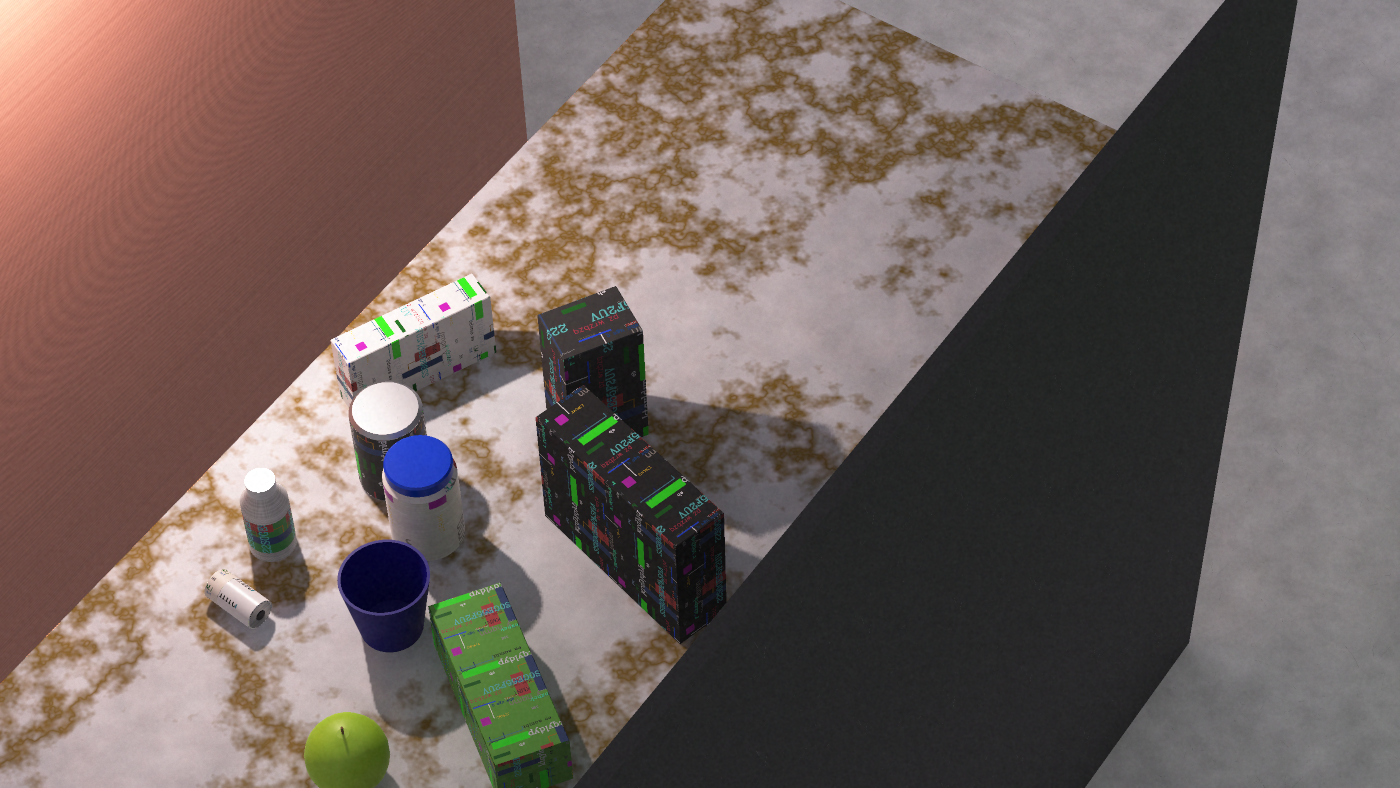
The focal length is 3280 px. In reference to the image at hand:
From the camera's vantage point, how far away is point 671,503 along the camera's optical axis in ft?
10.193

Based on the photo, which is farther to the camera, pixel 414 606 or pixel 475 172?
pixel 475 172

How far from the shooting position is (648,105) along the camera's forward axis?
365.3 centimetres

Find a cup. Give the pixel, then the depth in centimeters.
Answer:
[386,593], 323.1 centimeters

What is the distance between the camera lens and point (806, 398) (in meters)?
3.390

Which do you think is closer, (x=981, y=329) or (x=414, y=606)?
(x=981, y=329)

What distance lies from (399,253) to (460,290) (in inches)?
33.27

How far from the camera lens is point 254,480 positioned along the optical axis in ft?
10.525

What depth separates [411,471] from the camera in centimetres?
318.9

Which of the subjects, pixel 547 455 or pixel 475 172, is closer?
pixel 547 455

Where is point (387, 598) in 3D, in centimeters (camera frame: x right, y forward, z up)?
(-30.8, 323.6, -20.2)

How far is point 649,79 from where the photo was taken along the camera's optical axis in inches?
144.80

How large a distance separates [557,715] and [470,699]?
0.085m

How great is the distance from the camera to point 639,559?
10.381ft

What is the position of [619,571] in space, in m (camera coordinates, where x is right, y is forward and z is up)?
(-0.079, 3.224, -0.175)

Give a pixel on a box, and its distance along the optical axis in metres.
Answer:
[500,690], 3.093 metres

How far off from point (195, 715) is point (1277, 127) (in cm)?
222.0

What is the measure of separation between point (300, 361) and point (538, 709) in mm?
1137

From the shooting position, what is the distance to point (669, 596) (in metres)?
3.155
